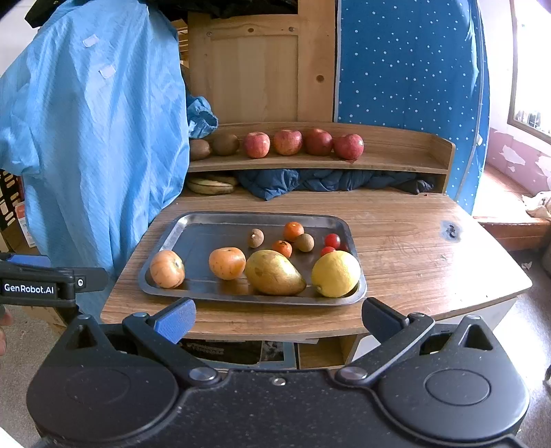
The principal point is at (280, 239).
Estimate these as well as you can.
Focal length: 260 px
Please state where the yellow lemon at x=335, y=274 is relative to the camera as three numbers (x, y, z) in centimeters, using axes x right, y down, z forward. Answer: (6.4, 4.2, 28.4)
